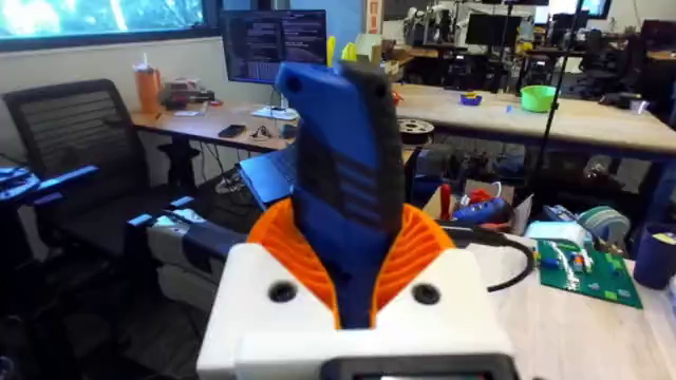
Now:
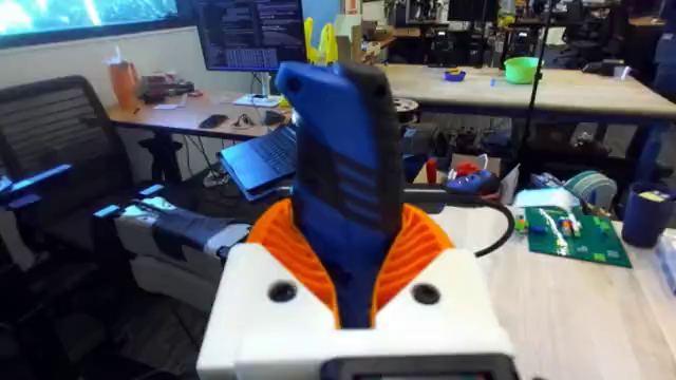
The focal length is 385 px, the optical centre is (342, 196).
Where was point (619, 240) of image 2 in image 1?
[631, 279]
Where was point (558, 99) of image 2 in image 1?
[573, 130]
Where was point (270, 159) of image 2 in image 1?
[288, 174]
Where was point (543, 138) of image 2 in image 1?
[556, 168]
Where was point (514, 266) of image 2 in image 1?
[525, 299]
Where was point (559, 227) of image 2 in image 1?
[570, 262]
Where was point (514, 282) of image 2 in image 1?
[524, 314]
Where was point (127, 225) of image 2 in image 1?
[157, 236]
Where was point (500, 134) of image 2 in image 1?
[512, 160]
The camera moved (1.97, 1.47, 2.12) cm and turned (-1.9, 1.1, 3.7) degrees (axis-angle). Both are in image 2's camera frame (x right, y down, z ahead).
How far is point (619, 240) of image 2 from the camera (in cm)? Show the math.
Same point in image 1: (631, 279)
Lens distortion: small
With the camera's turn undone = (631, 279) rotated by (1.9, -1.1, -3.7) degrees = (622, 247)
Shift in y = 247 - 240 = 7 px, too small to triangulate
Estimated depth ~ 71.7 cm
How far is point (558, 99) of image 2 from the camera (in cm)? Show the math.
Same point in image 1: (573, 130)
Lens distortion: small
With the camera's turn undone = (573, 130) rotated by (1.9, -1.1, -3.7) degrees = (559, 103)
Shift in y = 103 - 99 = 4 px, too small to triangulate
Estimated depth ~ 217.2 cm
